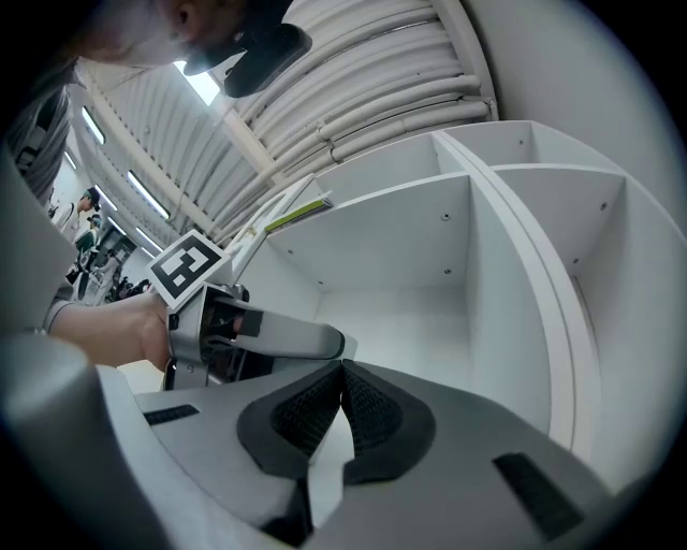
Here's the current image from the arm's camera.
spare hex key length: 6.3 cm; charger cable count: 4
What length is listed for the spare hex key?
6.3 cm

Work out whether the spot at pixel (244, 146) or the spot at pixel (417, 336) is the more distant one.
The spot at pixel (244, 146)

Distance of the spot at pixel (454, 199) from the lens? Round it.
0.17 metres

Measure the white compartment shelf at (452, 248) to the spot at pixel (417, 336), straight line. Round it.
0.18 metres

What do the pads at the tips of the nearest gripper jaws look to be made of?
They look like textured black rubber or soft plastic.

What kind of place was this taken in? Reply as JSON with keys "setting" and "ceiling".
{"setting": "indoor workspace", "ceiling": "white corrugated panels with exposed pipes and strip lights"}

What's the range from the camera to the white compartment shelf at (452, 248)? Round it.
0.24 metres

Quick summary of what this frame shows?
A wide-angle wrist view of black-tipped gripper jaws in front of a white shelving unit, with a hand holding another gripper device that has a black-and-white marker on it.

